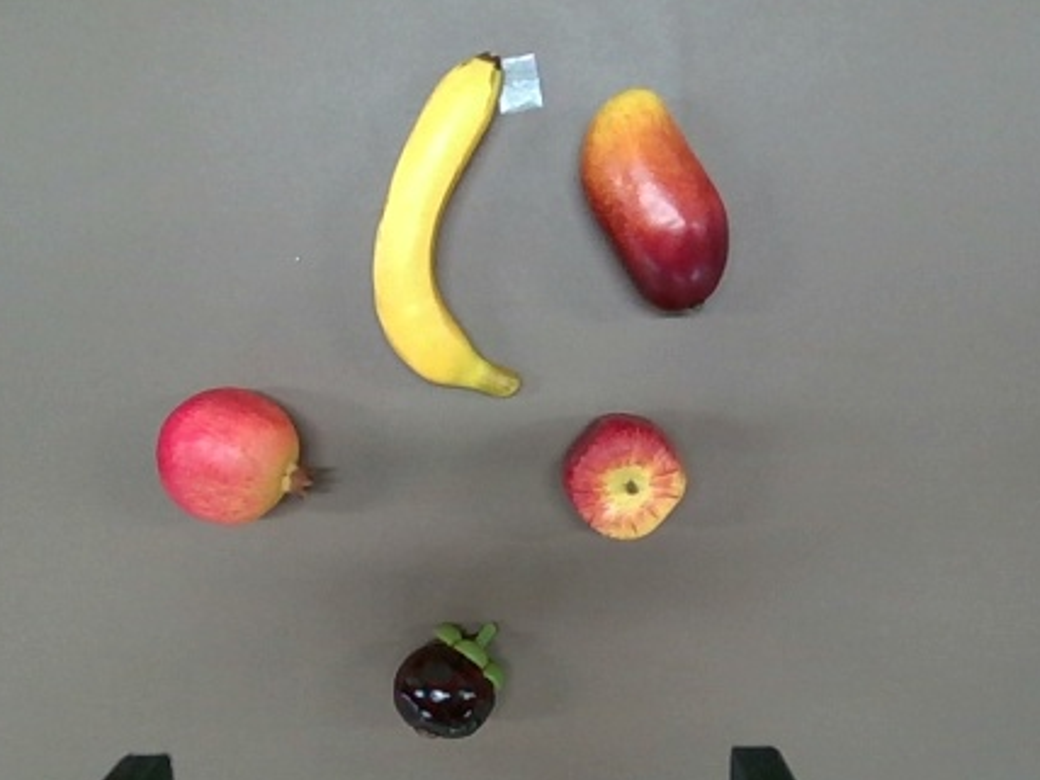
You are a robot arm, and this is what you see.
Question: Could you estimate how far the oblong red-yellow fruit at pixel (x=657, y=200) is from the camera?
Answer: 49.0 centimetres

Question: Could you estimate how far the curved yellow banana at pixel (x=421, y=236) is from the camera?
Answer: 51.5 centimetres

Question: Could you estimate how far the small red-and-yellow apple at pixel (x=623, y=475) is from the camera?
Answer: 51.3 centimetres

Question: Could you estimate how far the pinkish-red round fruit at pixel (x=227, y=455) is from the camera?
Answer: 51.0 centimetres

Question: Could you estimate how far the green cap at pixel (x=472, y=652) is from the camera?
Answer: 57.0 centimetres

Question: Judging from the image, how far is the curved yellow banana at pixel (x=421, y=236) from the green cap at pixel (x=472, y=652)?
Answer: 24.8 centimetres

